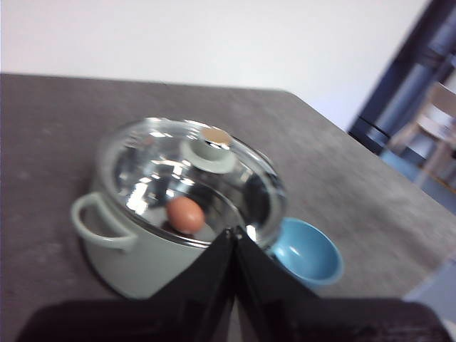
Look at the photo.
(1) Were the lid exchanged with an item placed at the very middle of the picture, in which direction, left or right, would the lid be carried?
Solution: Right.
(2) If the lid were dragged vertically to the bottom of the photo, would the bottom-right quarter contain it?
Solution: No.
